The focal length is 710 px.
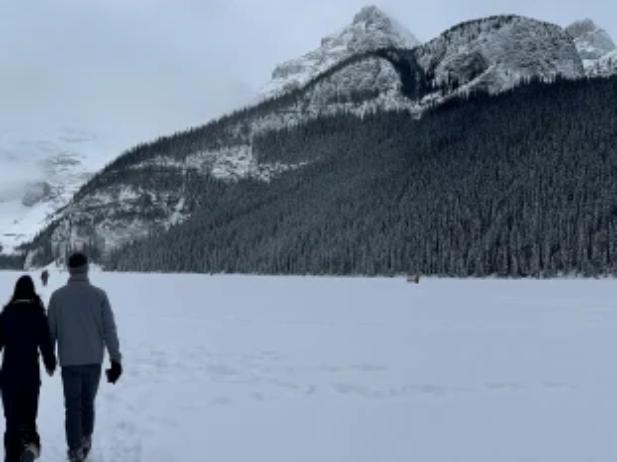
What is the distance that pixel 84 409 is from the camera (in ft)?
29.9

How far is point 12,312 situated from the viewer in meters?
8.58

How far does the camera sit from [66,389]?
892 cm

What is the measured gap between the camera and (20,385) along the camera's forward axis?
8370 millimetres

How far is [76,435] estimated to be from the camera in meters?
8.78

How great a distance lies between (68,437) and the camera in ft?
28.5
